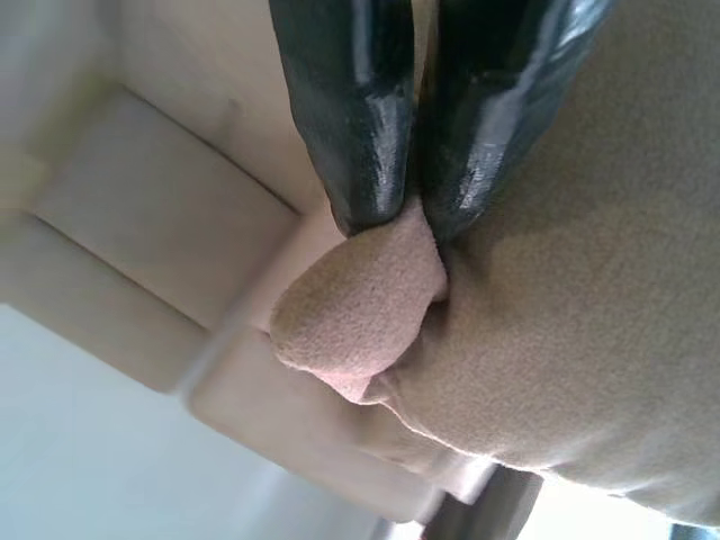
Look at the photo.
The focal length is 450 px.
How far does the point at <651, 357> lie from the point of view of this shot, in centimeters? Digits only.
9.6
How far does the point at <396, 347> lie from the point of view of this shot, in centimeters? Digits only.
8.9
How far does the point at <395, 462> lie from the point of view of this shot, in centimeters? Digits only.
89.5
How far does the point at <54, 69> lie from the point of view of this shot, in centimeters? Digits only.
89.8
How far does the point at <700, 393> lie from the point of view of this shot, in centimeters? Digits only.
9.9
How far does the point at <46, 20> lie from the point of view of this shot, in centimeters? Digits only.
84.2
